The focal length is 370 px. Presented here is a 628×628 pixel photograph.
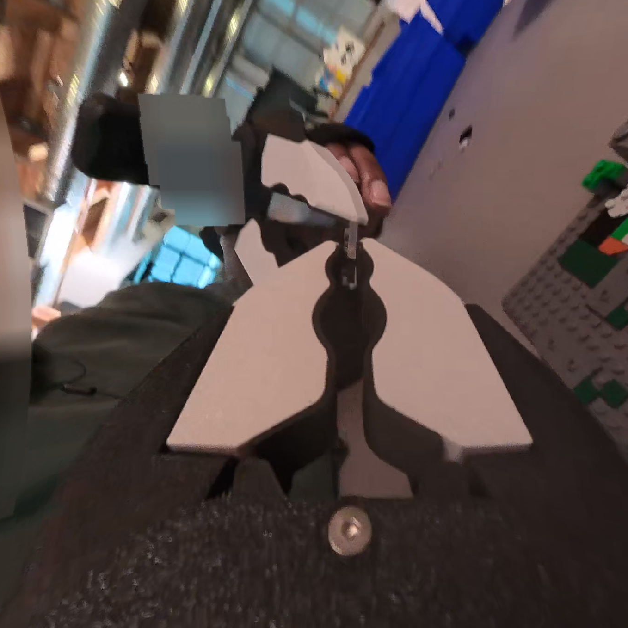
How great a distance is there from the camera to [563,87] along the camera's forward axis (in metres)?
0.259

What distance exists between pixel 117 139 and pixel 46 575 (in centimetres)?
20.7

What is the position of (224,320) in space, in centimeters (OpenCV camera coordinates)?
(-2.1, 0.1, 9.4)

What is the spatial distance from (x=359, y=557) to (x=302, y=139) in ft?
0.540

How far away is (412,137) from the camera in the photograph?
502mm

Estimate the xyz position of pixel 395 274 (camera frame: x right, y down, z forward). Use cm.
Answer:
(2.4, -1.2, 10.5)

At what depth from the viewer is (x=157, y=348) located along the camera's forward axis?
0.389 m

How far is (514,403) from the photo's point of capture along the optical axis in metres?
0.070

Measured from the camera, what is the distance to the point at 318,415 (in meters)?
0.073

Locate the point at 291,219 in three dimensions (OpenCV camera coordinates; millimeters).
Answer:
(-13, -59, 222)

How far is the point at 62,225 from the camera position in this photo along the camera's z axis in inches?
161.27

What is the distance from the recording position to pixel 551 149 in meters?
0.243

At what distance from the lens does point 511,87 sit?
0.338 metres

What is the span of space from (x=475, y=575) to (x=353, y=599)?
0.015 meters

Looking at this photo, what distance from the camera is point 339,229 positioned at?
0.217 metres

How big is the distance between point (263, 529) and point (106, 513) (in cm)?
2.5

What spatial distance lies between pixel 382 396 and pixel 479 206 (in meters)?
0.287
